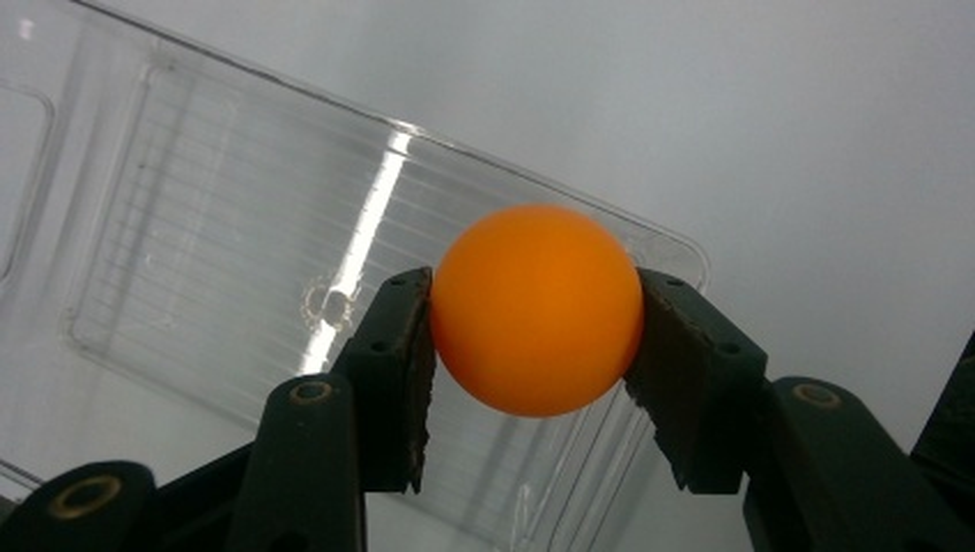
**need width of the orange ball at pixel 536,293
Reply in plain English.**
From the image, the width of the orange ball at pixel 536,293 is estimated at 35 millimeters.

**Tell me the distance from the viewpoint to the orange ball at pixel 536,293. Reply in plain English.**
In this image, the depth of the orange ball at pixel 536,293 is roughly 75 millimeters.

